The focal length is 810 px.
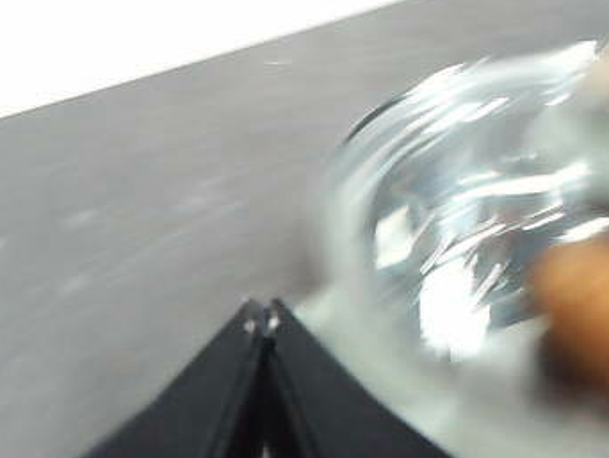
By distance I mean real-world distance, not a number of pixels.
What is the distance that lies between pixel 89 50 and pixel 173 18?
0.085 metres

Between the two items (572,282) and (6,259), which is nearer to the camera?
(572,282)

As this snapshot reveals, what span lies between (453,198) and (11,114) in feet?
1.605

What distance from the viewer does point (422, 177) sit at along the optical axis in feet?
1.285

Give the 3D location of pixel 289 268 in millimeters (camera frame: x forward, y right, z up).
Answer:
(522, -10, -25)

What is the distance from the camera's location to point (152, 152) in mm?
657

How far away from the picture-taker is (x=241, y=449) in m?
0.105

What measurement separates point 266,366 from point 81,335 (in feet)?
1.327

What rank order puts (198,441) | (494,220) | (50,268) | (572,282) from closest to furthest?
(198,441)
(572,282)
(494,220)
(50,268)

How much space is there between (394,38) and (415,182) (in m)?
0.424

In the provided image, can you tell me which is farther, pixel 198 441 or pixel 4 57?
pixel 4 57

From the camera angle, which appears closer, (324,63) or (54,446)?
(54,446)

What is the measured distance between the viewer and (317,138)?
0.647 m

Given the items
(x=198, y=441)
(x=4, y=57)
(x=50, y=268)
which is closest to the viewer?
(x=198, y=441)

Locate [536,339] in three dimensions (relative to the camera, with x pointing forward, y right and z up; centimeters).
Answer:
(40.4, 11.2, -5.3)

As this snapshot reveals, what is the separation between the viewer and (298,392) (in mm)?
99

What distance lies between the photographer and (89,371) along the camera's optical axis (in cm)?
46.7

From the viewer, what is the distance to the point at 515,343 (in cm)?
40.7

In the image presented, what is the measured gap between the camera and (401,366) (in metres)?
0.271

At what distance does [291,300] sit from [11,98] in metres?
0.386

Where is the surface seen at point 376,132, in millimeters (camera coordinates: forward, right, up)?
(376, 34, 45)

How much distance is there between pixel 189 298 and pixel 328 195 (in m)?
0.199

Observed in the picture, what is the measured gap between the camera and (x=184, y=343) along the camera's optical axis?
478 mm
